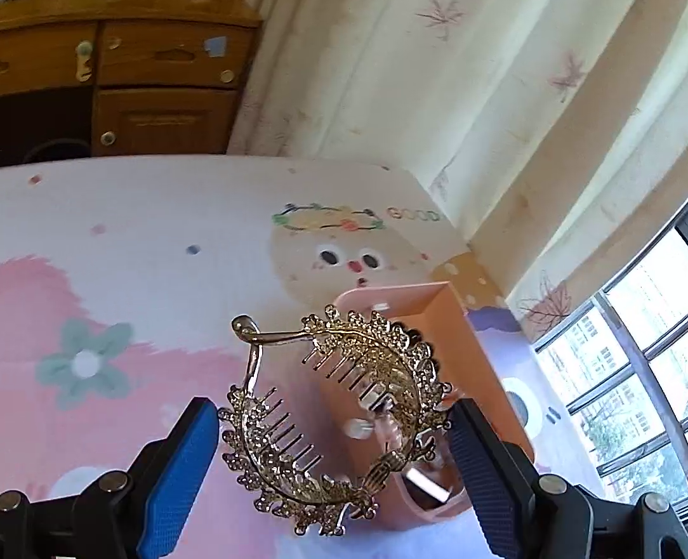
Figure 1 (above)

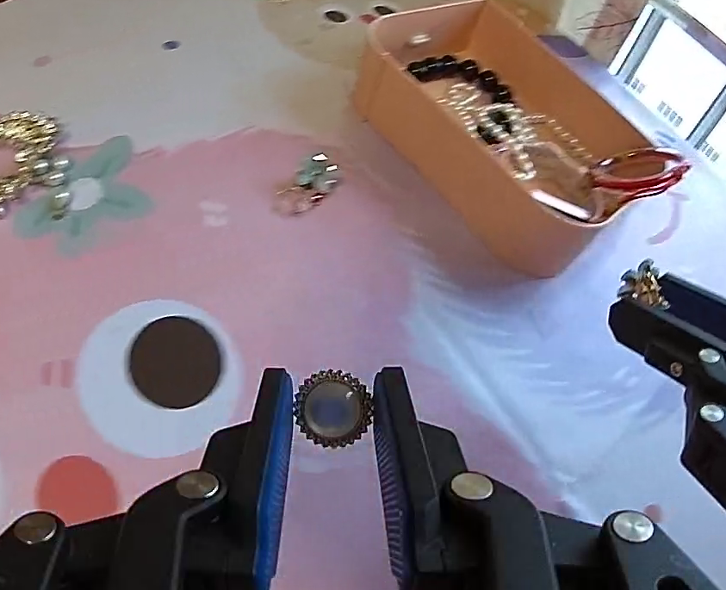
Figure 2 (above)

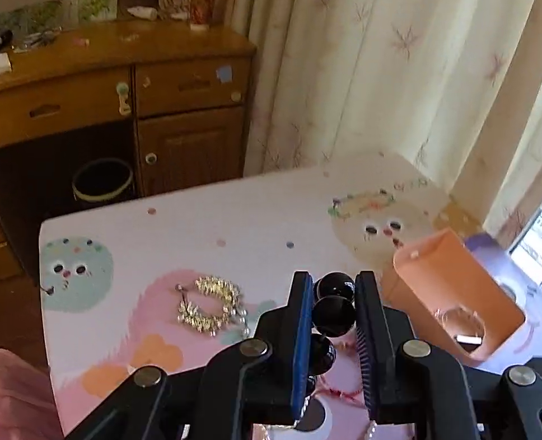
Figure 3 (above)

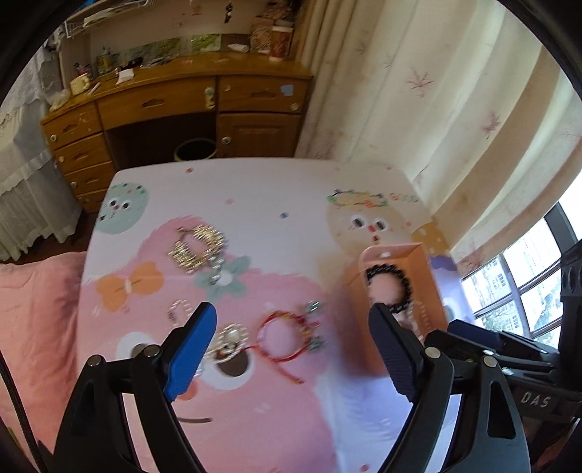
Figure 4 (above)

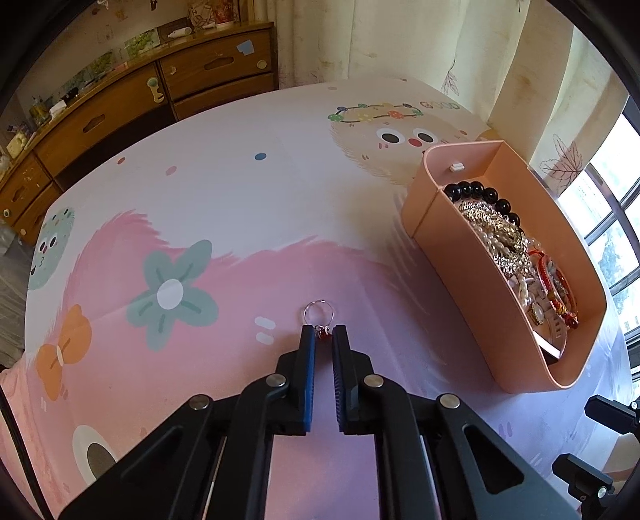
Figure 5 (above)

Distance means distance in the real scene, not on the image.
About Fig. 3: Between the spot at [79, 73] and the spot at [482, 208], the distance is 923 mm.
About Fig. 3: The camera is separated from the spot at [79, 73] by 692 mm.
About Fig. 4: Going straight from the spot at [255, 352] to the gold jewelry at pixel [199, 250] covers 154 mm.
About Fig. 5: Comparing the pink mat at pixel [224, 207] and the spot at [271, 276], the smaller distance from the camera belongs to the spot at [271, 276].
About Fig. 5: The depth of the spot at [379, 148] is 204 mm.
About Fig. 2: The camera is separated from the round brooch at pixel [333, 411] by 123 mm.
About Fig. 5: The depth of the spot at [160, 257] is 150 mm.
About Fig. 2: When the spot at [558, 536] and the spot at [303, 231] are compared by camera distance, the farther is the spot at [303, 231].
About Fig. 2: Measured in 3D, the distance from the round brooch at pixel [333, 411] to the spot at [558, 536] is 64 mm.
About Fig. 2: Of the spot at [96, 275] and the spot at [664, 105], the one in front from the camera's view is the spot at [96, 275].
